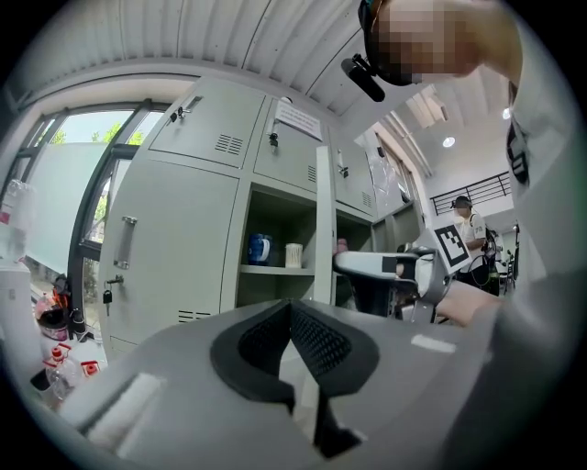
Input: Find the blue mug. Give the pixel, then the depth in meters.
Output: (259, 247), 0.384 meters
